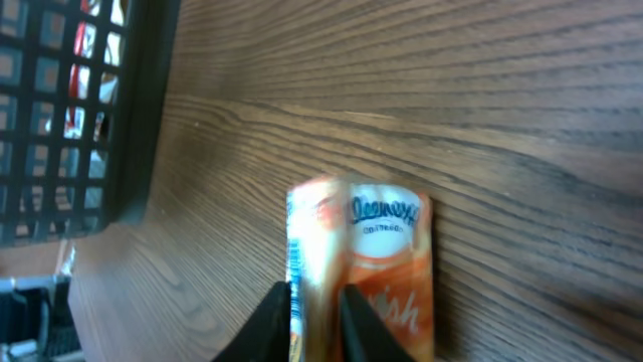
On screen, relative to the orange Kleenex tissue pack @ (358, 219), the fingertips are lower.
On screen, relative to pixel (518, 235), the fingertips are lower.
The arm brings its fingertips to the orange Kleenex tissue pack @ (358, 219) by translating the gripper 1 cm to the right, 2 cm up and 2 cm forward.
